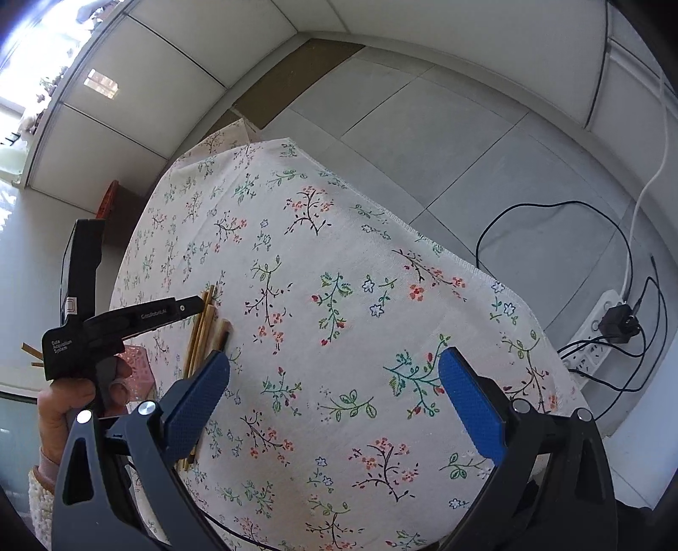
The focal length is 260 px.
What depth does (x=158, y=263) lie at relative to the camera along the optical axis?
349 mm

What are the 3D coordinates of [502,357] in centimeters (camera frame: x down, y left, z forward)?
(4.7, -10.3, 13.2)

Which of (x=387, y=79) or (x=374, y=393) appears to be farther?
(x=387, y=79)

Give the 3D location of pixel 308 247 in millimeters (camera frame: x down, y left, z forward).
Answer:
(-27, 21, 213)

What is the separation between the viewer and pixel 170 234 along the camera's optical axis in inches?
13.58

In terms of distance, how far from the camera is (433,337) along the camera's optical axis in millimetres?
154

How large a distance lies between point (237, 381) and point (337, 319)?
12.0 centimetres

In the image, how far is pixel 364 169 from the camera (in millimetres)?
526

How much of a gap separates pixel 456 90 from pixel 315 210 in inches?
21.96

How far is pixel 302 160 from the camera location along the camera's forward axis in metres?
0.280

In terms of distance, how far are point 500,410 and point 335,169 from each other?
0.581 metres

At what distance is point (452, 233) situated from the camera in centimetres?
41.8

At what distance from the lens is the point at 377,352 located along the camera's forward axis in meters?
0.170

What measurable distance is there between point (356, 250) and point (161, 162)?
1171 mm

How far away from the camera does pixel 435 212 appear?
0.437 meters

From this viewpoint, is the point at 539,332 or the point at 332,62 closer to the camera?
the point at 539,332

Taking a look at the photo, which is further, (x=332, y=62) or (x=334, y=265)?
(x=332, y=62)

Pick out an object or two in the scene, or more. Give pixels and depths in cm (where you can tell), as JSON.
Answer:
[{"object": "power strip", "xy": [598, 352]}, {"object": "chopsticks", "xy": [206, 326], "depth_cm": 25.0}]
